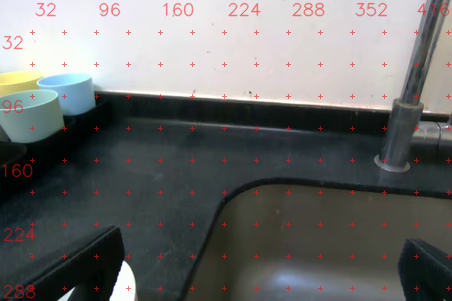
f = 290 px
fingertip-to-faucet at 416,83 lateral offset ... right 18.5cm
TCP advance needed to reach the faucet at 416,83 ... 27.9cm
